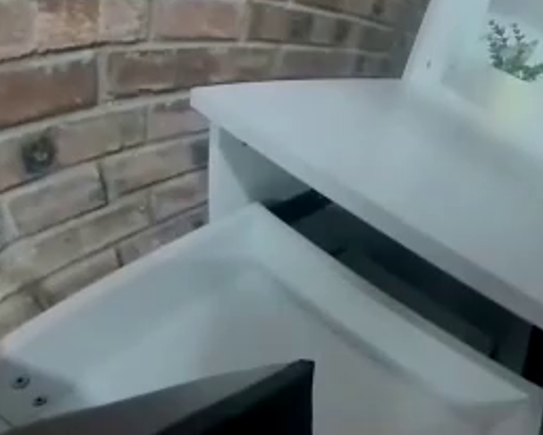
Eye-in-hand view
Input: Guess how far the drawer located at (153, 307) is from the lens. Use m.
Output: Around 0.310 m.
Input: How far are the spot at pixel (326, 309) and the spot at pixel (531, 433) from each other? Use m.
Output: Around 0.222 m.
Input: From the camera, how far is the spot at pixel (208, 294)? Use m.
Output: Around 0.358 m.
Input: Tell me the distance between the camera and the spot at pixel (394, 197). Use m.
Output: Around 0.182 m.
Input: Tell me the distance between the drawer located at (153, 307) and the spot at pixel (537, 305). Use m.
Output: Around 0.307 m.
Input: For this image, determine the depth of the spot at pixel (446, 83). Use m.
Output: Around 0.522 m.
Input: Camera distance of the spot at pixel (531, 433)? Use m.
Output: Around 0.161 m.
